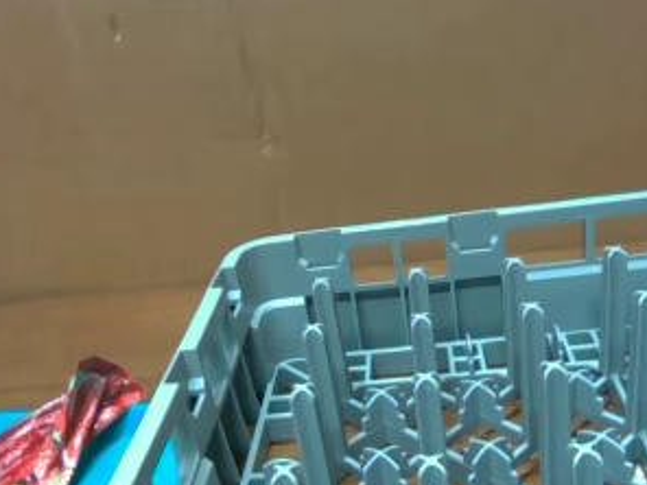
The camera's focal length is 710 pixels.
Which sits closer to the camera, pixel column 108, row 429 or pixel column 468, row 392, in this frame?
Pixel column 468, row 392.
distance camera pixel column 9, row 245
26.9 inches.
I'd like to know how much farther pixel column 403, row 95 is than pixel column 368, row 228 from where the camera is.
5.3 inches.
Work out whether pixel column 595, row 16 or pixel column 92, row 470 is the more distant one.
Pixel column 595, row 16.
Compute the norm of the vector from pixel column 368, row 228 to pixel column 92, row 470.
8.6 inches.
